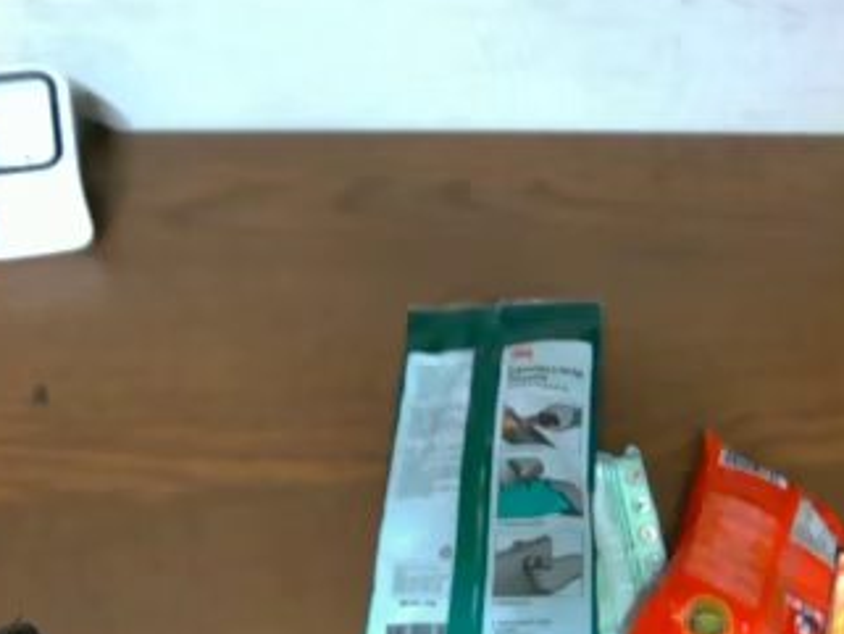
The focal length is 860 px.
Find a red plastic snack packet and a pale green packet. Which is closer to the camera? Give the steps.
Red plastic snack packet: pixel (729, 624), depth ~ 47.6 cm
Pale green packet: pixel (624, 509), depth ~ 53.0 cm
Comparison: 47.6 < 53.0
Closer to the camera: red plastic snack packet
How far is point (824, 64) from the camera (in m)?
0.74
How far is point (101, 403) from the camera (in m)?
0.57
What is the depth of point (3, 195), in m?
0.60
